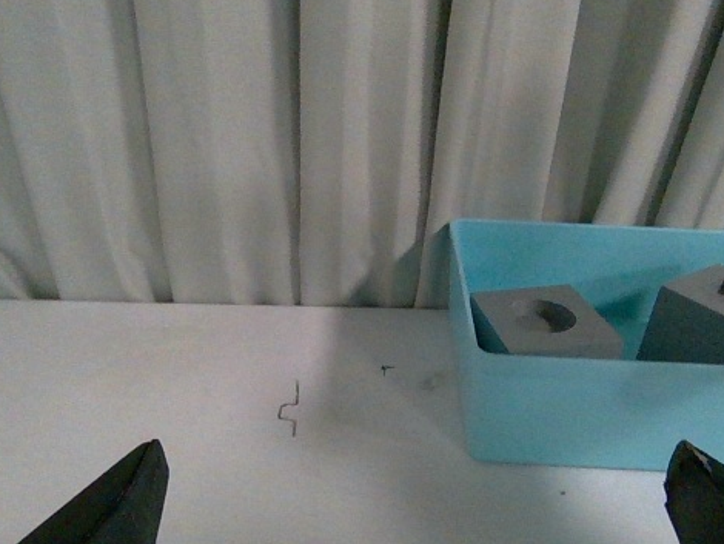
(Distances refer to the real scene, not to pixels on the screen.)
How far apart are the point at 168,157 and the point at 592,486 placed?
1.467 ft

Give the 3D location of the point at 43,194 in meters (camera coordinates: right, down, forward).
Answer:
(-0.298, -0.072, 0.573)

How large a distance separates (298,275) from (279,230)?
5.5cm

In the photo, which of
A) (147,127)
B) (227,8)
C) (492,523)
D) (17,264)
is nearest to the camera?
(492,523)

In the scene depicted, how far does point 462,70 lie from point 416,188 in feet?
0.367

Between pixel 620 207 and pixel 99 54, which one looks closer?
pixel 99 54

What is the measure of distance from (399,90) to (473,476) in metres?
0.324

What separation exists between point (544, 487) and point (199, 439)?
0.869ft

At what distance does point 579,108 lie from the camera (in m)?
0.571

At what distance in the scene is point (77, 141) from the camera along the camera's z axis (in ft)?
1.805

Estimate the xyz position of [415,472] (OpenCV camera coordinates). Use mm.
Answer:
(40, 149, 450)

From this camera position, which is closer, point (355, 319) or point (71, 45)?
point (71, 45)

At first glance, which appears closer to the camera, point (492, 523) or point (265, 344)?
point (492, 523)

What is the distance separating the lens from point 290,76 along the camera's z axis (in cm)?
54.2

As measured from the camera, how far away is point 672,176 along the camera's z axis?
0.603 metres

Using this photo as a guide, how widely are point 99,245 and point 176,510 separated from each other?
30.6 cm

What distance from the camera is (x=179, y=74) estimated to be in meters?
0.523

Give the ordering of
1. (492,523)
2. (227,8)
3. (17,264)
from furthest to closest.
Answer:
(17,264)
(227,8)
(492,523)

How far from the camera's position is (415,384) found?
1.776 ft

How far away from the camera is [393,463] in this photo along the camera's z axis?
458 millimetres

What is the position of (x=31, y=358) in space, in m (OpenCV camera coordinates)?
(-0.305, 0.080, 0.554)

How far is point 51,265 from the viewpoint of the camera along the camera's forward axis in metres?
0.617

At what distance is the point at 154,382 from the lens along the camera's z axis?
0.532 metres
